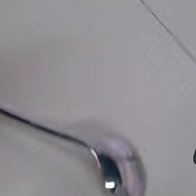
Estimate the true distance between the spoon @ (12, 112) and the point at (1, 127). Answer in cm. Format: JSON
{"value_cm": 1.3}
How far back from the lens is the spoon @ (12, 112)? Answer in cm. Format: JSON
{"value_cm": 19.6}
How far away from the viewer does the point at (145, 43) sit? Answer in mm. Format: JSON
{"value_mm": 315}
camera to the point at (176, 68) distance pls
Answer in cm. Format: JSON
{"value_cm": 32.1}
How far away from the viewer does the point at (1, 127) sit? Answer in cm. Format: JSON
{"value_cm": 18.7}
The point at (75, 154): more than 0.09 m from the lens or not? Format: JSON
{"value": true}
